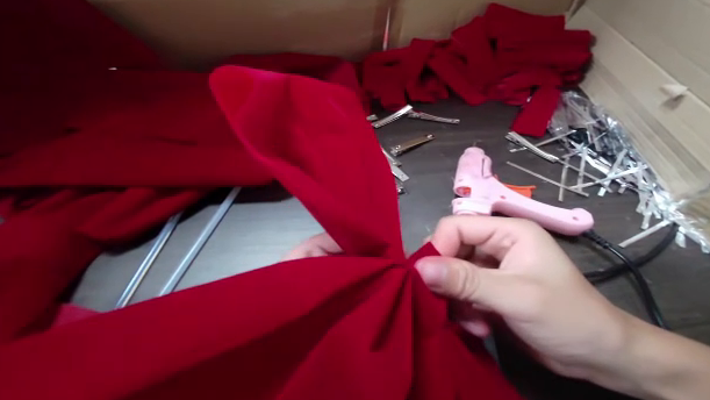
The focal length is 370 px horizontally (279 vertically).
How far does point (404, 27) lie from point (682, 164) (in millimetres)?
361

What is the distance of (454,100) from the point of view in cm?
43.8

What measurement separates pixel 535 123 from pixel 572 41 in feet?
0.459

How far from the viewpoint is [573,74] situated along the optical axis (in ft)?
1.359

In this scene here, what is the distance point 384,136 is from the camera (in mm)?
400

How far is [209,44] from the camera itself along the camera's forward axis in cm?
37.8

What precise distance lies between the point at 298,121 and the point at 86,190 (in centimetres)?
23.5

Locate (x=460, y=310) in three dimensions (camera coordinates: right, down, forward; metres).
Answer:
(0.051, 0.067, 0.205)

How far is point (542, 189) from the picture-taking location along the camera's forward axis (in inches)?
14.12

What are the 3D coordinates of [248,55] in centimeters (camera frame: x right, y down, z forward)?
(-13.1, -23.1, 41.6)

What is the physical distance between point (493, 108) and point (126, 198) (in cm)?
40.0

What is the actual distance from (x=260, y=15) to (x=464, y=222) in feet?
1.190

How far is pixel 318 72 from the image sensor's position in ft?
1.492

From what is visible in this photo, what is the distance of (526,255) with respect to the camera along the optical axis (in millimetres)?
200

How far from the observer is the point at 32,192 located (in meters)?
0.346

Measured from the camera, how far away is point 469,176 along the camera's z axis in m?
0.334

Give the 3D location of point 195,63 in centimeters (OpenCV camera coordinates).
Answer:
(-18.5, -20.4, 39.2)
